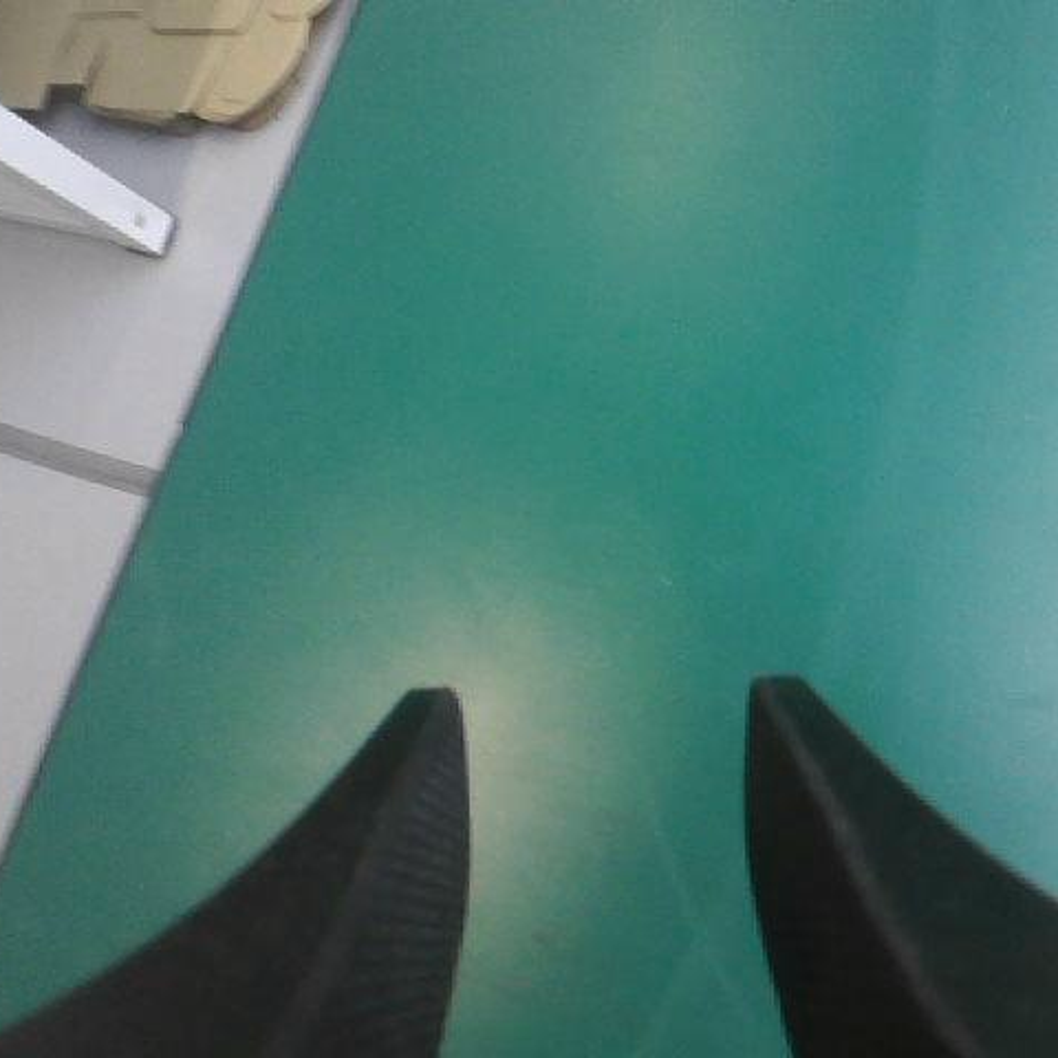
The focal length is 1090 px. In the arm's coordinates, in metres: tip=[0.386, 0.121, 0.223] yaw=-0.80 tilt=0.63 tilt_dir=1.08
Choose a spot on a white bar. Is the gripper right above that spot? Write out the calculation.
White bar: pixel (29, 155)
Spot straight below the gripper: (739, 738)
Gap right in the picture ≈ -0.171 m
Gap up in the picture ≈ 0.153 m
Picture right, in the arm's axes = (cos(yaw), sin(yaw)) = (cos(-0.80), sin(-0.80)) = (0.697, -0.717)
Picture up, in the arm's axes = (-sin(yaw), cos(yaw)) = (0.717, 0.697)
Move = gap right × picture right + gap up × picture up = -0.171 × (0.697, -0.717) + 0.153 × (0.717, 0.697) = (-0.009, 0.229) m
New position = tip + move = (0.386, 0.121) + (-0.009, 0.229) = (0.377, 0.350) m
Length of the move = √((-0.009)² + 0.229²) = 0.229 m
Lined up (within 0.02 m)? 0.229 ≥ 0.02, so no
